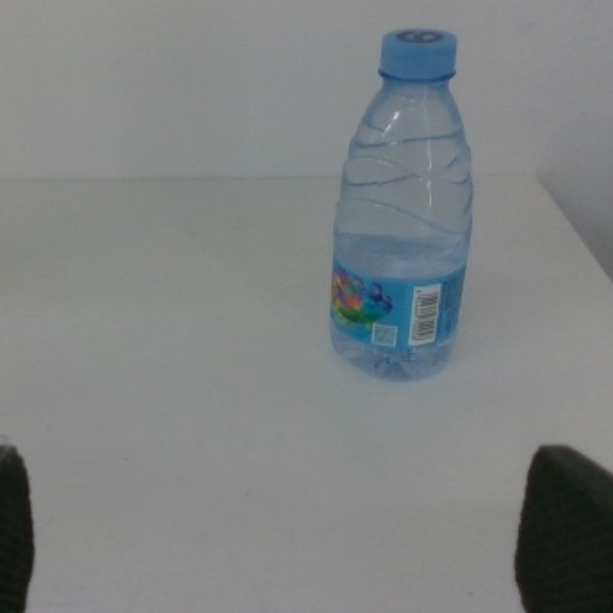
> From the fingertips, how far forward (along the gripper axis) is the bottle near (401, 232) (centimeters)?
about 24.9 centimeters
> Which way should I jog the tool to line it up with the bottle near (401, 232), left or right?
right
